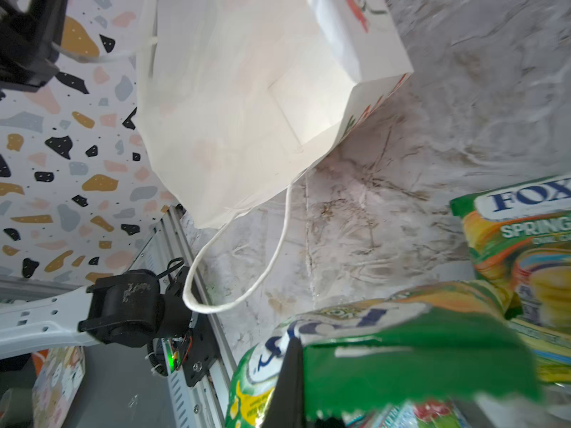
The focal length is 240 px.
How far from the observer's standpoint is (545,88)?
0.241 metres

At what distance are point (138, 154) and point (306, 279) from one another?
0.480 m

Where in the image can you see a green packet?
[410, 356]

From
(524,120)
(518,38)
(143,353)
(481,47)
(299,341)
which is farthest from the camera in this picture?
(143,353)

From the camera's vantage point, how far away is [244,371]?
0.104 m

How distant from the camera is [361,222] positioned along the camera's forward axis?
0.315 metres

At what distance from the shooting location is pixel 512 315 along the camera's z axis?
17.8 centimetres

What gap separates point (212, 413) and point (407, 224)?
35.9 cm

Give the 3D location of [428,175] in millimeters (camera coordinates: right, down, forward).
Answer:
(178, -45, 284)

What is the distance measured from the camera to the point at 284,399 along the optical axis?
64 mm

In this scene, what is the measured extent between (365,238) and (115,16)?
562 mm

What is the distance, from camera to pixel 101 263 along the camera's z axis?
2.122ft

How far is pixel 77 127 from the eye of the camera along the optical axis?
0.496m

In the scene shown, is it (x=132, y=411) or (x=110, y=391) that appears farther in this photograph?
(x=110, y=391)

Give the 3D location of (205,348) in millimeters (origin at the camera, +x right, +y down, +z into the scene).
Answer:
(-124, 198, 388)

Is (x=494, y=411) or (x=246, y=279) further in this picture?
(x=246, y=279)

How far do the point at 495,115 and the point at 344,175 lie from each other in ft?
0.629

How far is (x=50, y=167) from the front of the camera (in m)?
0.508
